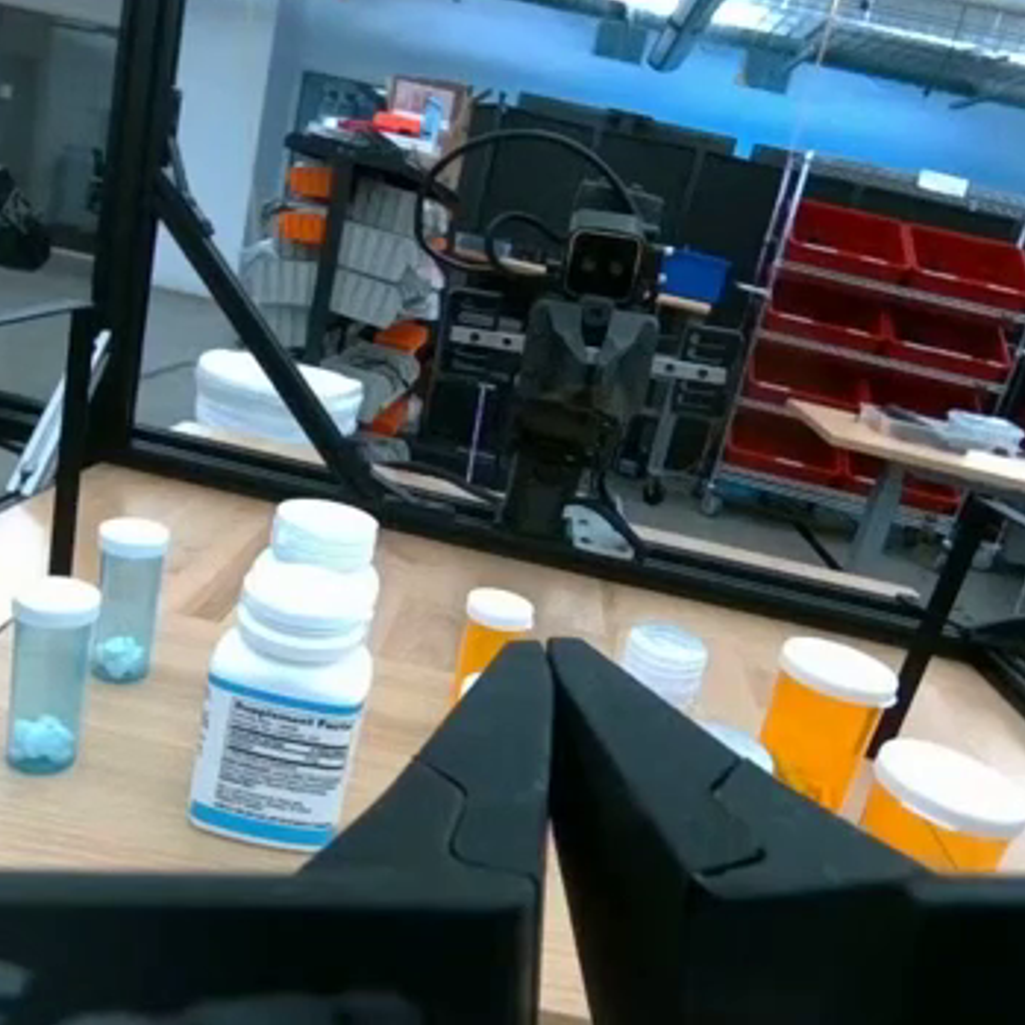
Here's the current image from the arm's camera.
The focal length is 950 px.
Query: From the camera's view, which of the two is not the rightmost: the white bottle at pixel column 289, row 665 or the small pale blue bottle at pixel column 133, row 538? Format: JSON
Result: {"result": "the small pale blue bottle"}
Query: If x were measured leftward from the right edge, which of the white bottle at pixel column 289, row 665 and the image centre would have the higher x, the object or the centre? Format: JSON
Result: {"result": "the object"}
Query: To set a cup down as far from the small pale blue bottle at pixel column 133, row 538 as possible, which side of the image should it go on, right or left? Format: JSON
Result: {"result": "right"}
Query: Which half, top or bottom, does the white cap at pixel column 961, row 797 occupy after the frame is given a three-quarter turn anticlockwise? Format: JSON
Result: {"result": "bottom"}
